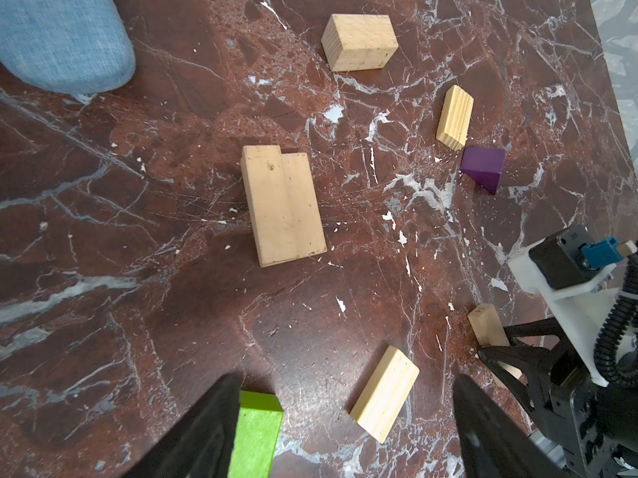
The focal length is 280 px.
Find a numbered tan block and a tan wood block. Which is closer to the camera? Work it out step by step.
Numbered tan block: pixel (360, 39), depth ≈ 23.6 cm
Tan wood block: pixel (458, 104), depth ≈ 29.8 cm
Compare the depths: 23.6 < 29.8
Answer: numbered tan block
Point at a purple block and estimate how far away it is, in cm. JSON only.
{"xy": [482, 160], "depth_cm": 30.0}
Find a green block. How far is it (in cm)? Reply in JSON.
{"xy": [259, 424], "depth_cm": 16.5}
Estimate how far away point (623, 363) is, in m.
0.182
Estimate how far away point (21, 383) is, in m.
0.148
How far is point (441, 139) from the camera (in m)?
0.295
